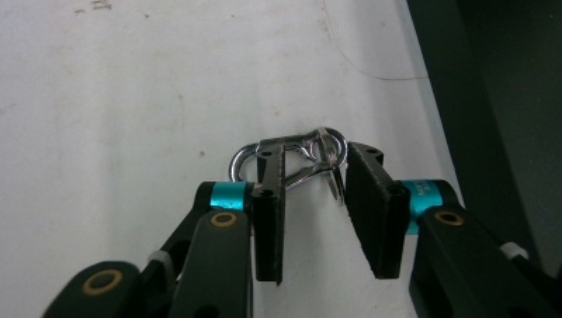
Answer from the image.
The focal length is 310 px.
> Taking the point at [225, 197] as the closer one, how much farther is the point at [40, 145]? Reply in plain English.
4.6 centimeters, approximately.
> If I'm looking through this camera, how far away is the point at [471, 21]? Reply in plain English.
The camera is 14.5 centimeters from the point at [471, 21].
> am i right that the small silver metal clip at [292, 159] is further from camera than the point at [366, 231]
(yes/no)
Yes.
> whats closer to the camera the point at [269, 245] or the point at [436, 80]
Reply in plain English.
Pretty sure it's the point at [269, 245].
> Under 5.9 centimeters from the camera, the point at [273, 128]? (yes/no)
No.
